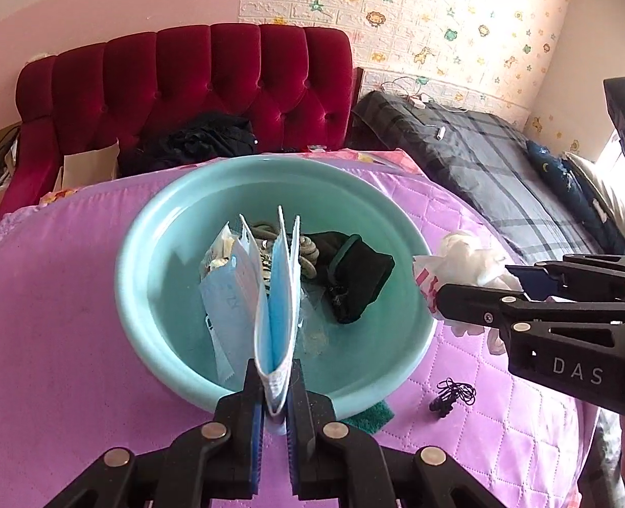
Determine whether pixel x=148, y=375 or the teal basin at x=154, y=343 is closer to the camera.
The teal basin at x=154, y=343 is nearer.
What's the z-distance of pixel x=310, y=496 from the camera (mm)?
About 62 mm.
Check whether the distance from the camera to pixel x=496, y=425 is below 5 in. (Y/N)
N.
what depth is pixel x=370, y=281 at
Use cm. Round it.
Depth: 29 cm.
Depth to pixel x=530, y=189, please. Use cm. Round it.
That's 118 cm.
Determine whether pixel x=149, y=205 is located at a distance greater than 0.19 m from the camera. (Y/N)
Y.
